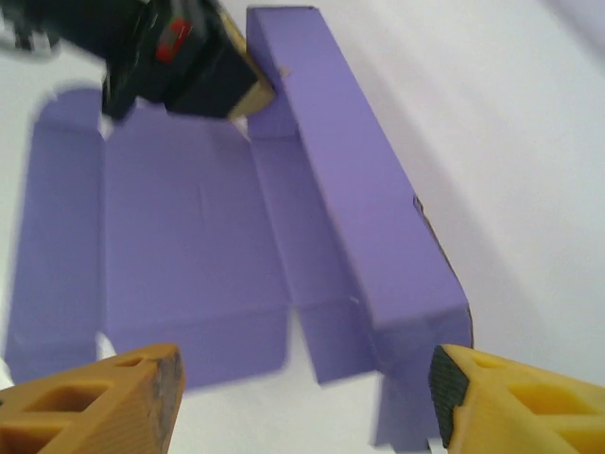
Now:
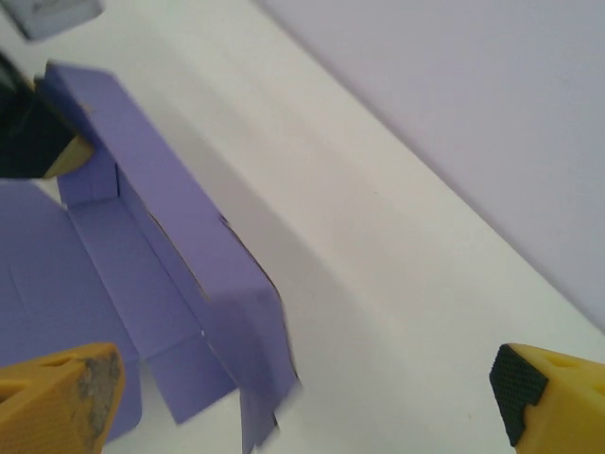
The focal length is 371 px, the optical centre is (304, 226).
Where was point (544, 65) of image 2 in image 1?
out of view
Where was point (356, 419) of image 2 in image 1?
hidden
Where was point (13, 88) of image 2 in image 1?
moved
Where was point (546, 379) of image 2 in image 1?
on the gripper
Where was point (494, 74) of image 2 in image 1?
out of view
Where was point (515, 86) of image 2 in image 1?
out of view
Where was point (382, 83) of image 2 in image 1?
out of view
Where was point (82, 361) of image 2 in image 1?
on the gripper
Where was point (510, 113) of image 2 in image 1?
out of view
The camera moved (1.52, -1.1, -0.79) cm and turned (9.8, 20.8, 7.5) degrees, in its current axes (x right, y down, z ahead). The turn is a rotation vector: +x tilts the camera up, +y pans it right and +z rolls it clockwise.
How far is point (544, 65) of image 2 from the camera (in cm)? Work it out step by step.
In image 1: out of view, so can't triangulate
Estimated depth ~ 37.4 cm
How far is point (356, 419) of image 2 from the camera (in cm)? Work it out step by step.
In image 1: hidden, so can't triangulate
Estimated depth ~ 28.8 cm
